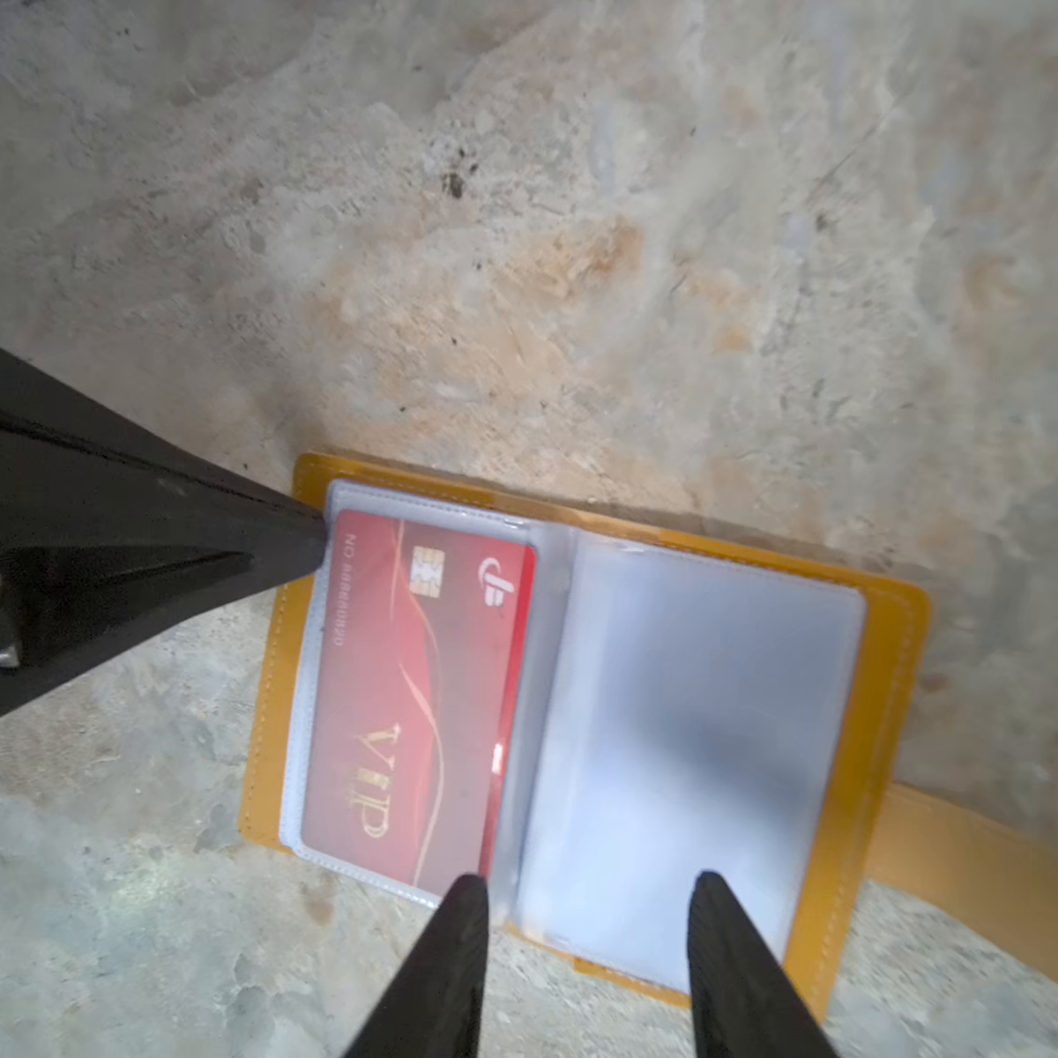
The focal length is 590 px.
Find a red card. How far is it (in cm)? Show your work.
Pixel: (428, 600)
Edges: (387, 876), (436, 527)
Size in the image = √((436 − 387)² + (876 − 527)²) = 352 px
Actual size ≈ 8.5 cm
Distance from the camera = focal length × actual size ÷ size in the image = 590 × 8.5 ÷ 352 = 14.2 cm
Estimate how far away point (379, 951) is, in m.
0.17
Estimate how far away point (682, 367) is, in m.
0.14
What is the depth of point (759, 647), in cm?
13.1
